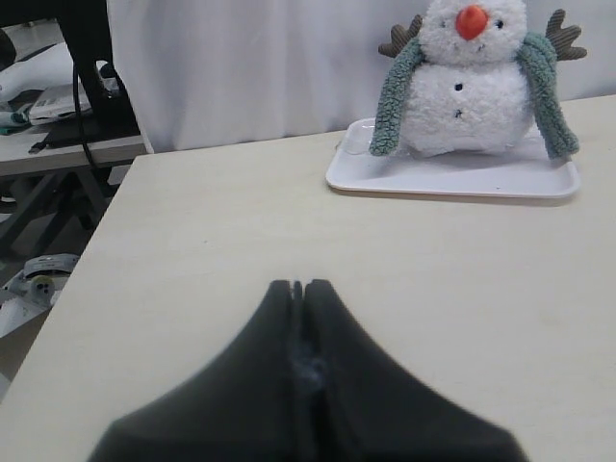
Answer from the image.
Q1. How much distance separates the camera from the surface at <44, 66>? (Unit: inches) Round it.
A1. I'd estimate 36 in.

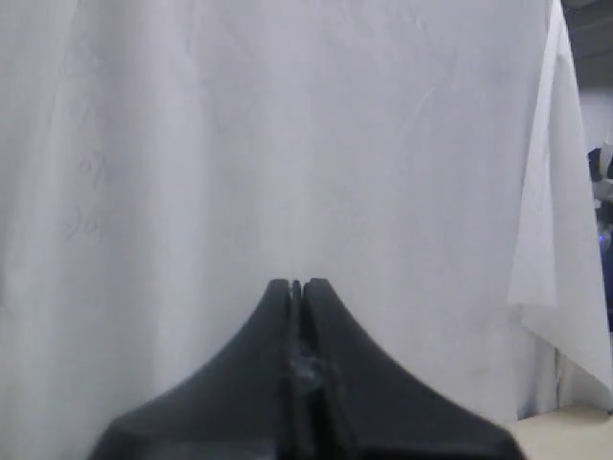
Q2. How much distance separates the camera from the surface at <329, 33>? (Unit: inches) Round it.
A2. I'd estimate 30 in.

